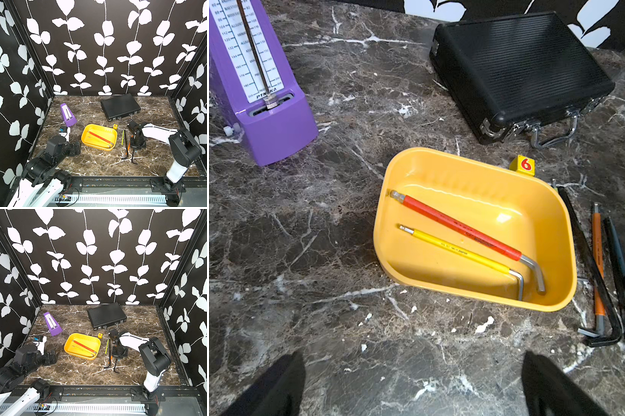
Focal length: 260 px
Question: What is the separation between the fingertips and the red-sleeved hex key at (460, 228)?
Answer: 25.6 cm

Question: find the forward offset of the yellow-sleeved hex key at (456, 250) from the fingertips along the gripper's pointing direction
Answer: 22.1 cm

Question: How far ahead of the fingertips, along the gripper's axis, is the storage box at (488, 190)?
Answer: 27.9 cm

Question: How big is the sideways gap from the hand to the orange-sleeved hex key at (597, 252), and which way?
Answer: right by 27.2 cm

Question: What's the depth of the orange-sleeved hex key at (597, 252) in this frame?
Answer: 38.4 cm

